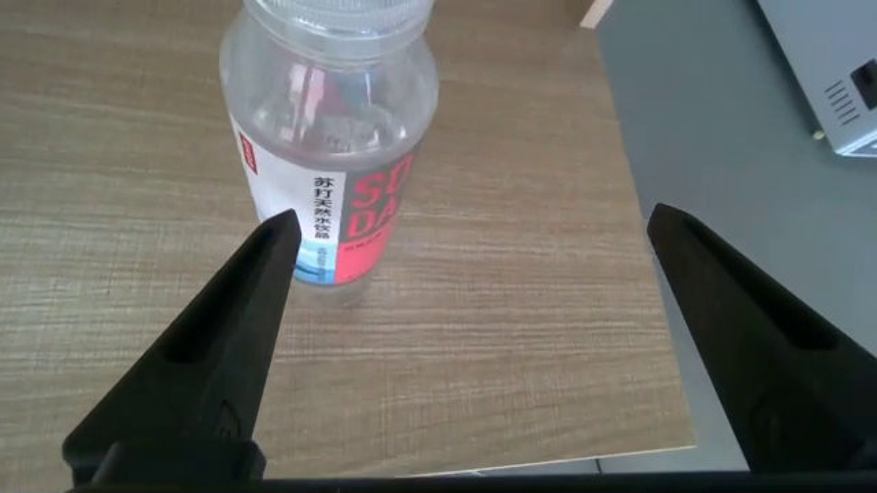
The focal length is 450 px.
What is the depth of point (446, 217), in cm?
28.4
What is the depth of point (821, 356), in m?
0.074
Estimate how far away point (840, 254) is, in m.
1.443
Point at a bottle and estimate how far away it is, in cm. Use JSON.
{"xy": [326, 63], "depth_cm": 9.4}
